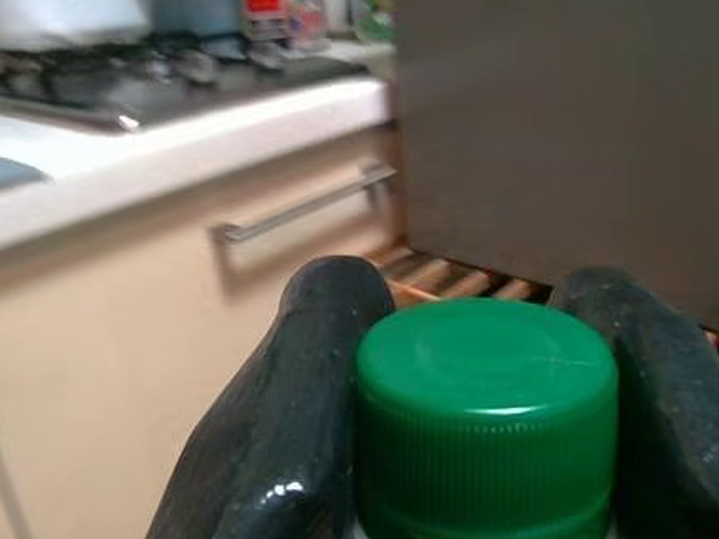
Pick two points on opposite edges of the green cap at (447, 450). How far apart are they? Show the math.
Real span ~ 2.5 cm
Endpoints: (356, 448), (616, 455)
Span in the image = sqrt((616 - 356)**2 + (455 - 448)**2) = 260 px
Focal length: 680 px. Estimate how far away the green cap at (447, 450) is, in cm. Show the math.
Depth = focal length * real span / span in the image = 680 * 2.5 / 260 = 6.5 cm
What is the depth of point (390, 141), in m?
0.688
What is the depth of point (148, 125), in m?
0.560
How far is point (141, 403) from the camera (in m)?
0.532
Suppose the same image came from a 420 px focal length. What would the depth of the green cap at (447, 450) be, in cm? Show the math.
Depth = focal length * real span / span in the image = 420 * 2.5 / 260 = 4.0 cm
